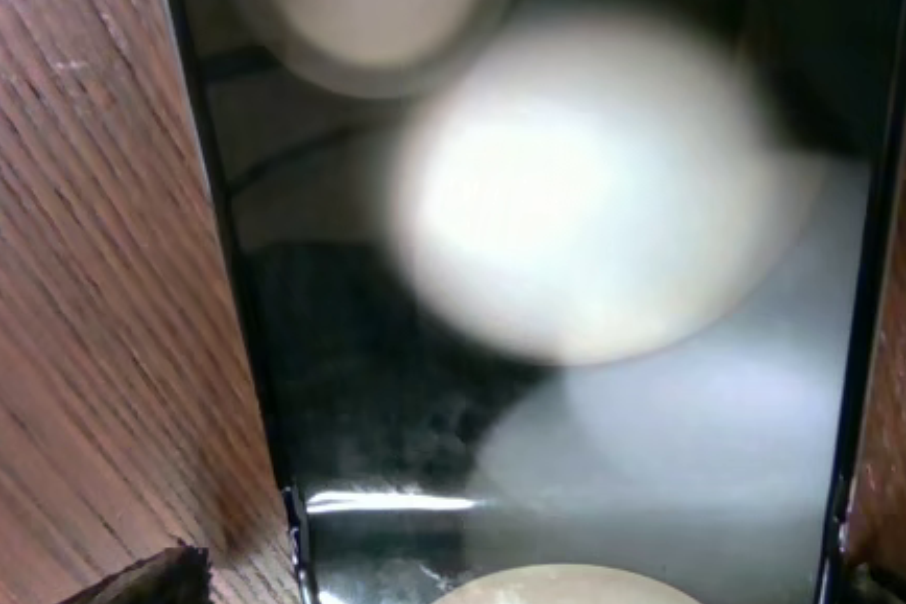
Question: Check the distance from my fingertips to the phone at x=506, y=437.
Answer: 2.8 cm.

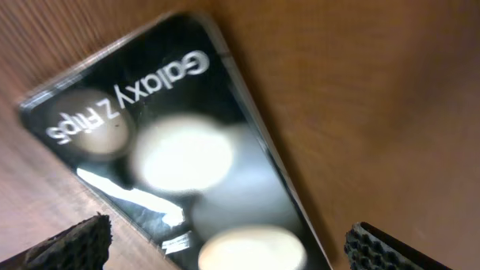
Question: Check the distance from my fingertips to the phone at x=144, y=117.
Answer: 5.3 cm.

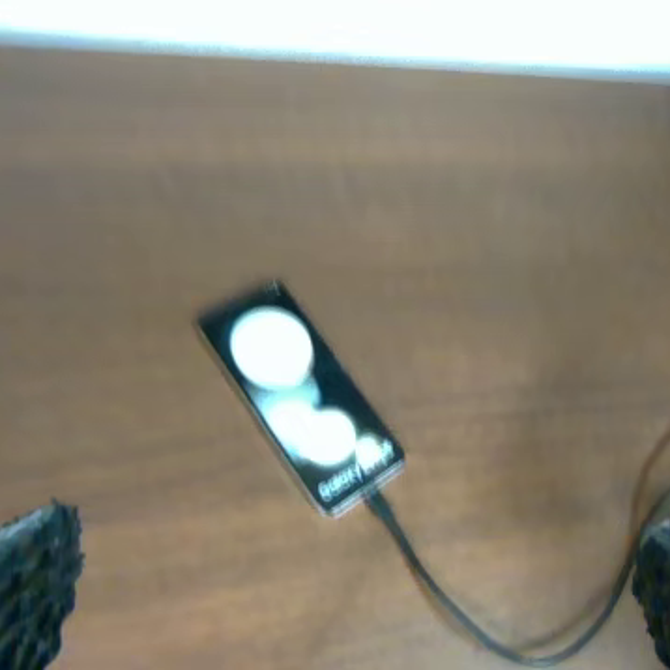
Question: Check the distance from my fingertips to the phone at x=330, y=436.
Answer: 31.8 cm.

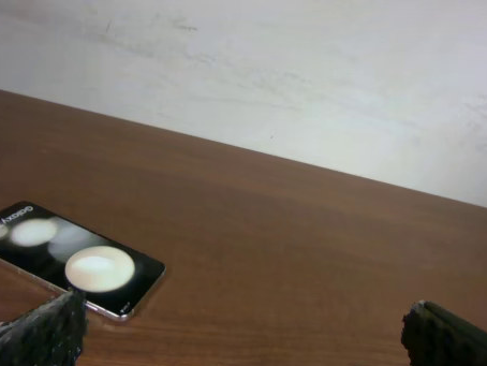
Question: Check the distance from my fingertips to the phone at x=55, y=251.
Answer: 27.0 cm.

